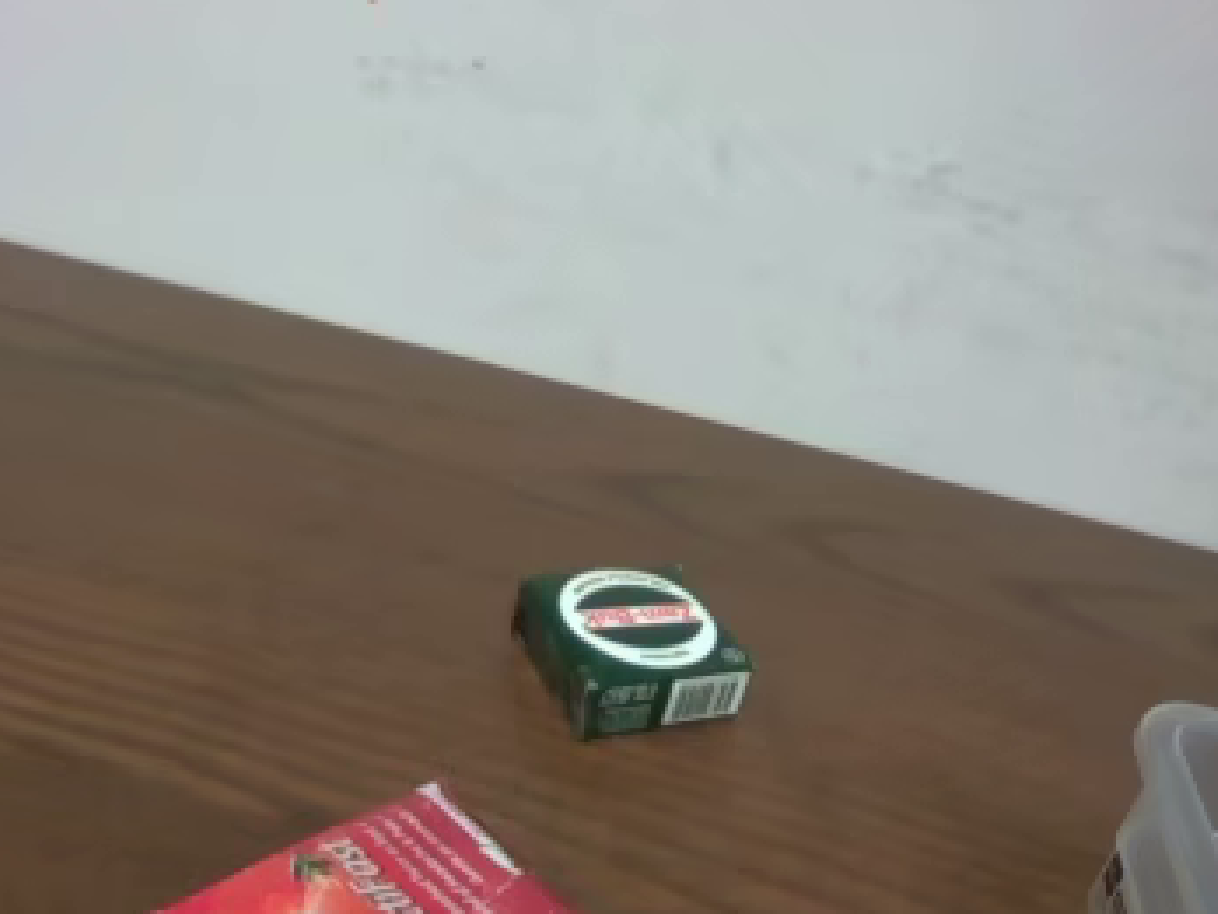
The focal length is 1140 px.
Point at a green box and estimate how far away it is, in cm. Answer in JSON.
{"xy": [638, 656], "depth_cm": 37.5}
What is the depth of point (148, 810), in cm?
31.2
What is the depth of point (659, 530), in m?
0.506
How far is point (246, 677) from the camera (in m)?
0.366
